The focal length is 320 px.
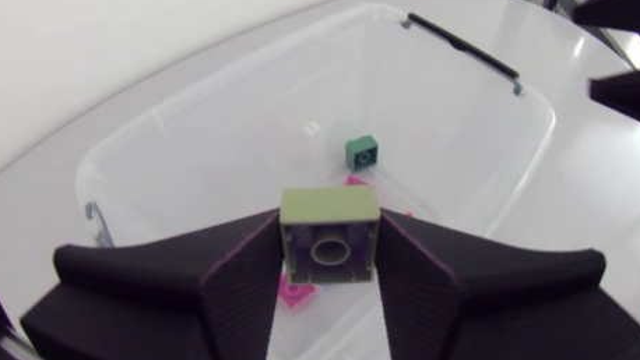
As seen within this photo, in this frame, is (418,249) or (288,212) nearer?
(418,249)

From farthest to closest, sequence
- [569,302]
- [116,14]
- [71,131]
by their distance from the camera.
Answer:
[71,131] → [116,14] → [569,302]

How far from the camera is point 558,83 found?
44.8 cm

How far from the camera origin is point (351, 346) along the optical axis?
263 millimetres

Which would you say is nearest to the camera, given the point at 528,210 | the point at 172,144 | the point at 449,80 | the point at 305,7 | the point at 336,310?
the point at 172,144

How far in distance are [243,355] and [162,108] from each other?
16.9cm

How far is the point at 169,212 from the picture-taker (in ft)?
0.782

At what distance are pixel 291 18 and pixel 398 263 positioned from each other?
1.882 feet

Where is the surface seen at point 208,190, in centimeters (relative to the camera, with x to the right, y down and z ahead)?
(-9.3, 1.1, 25.6)

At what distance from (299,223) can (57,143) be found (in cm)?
52.3

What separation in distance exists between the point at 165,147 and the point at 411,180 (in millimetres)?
261

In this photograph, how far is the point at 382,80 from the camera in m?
0.290

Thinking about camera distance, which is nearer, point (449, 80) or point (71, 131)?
point (449, 80)

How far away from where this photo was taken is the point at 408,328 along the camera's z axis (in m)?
0.067

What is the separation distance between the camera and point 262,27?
0.530 metres

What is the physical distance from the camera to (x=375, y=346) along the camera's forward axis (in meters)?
0.263

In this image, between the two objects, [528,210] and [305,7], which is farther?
[305,7]

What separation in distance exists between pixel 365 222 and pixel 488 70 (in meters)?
0.178

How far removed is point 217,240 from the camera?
0.220ft

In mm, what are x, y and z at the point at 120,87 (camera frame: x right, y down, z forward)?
(-345, -146, 450)

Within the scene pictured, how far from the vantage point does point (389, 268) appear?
0.085 m

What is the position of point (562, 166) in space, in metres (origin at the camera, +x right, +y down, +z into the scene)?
(0.343, -0.005, 0.355)

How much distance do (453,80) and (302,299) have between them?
23.2cm
